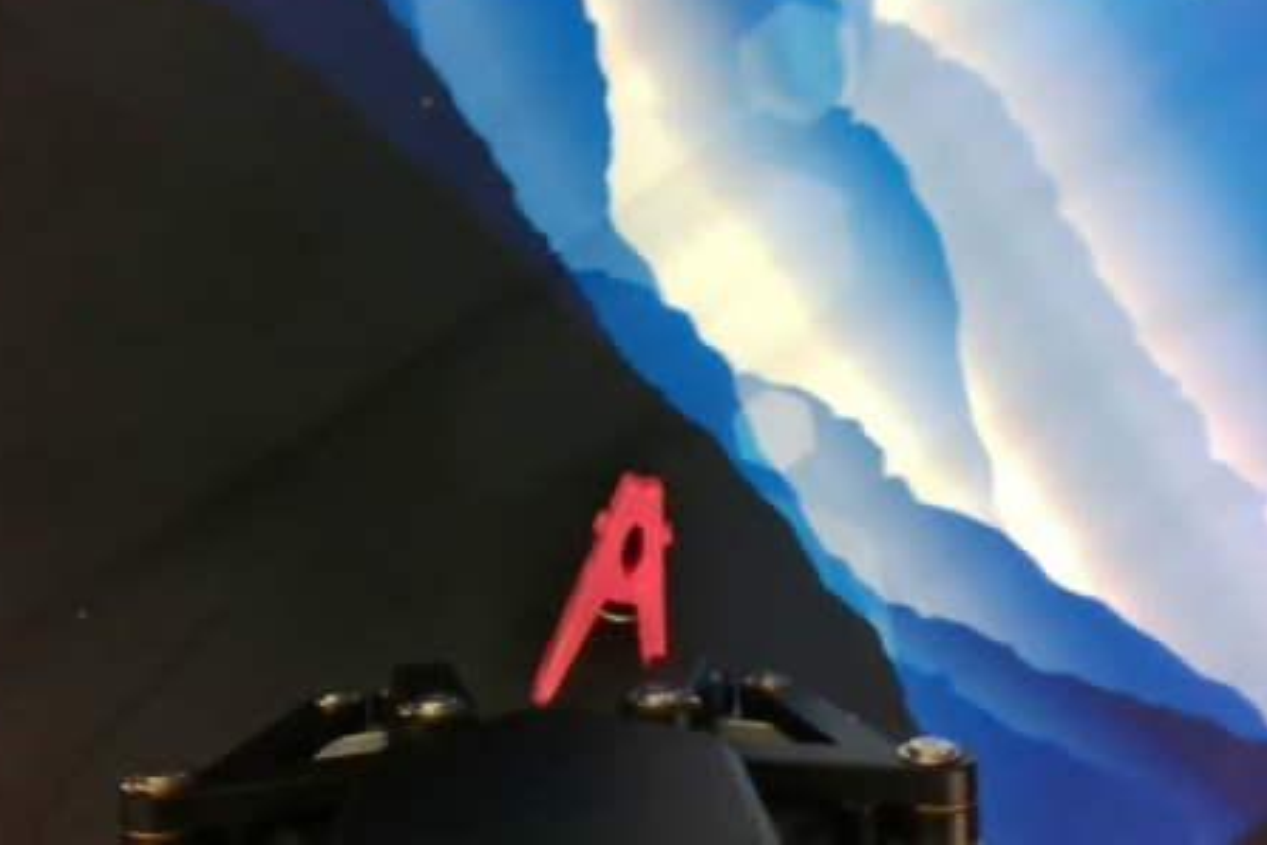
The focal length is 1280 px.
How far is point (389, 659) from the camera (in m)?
0.301
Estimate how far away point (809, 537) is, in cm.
29.9
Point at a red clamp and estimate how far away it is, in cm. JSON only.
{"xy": [624, 565], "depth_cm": 29.6}
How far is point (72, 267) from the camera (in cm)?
28.8
